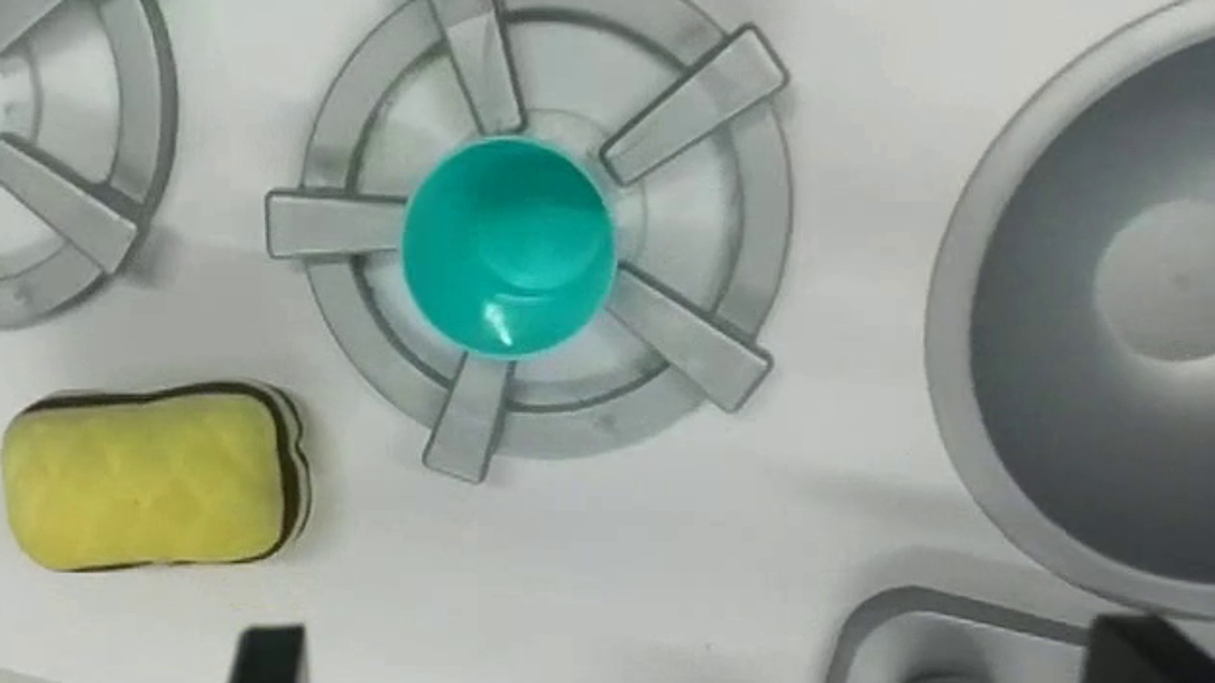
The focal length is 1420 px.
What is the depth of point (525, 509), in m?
0.439
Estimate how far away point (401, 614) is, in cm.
45.7
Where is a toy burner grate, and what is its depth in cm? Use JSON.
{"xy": [699, 103], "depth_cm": 38.7}
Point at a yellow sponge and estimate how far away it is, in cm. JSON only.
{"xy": [144, 478], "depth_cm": 43.0}
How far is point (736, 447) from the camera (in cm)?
42.2
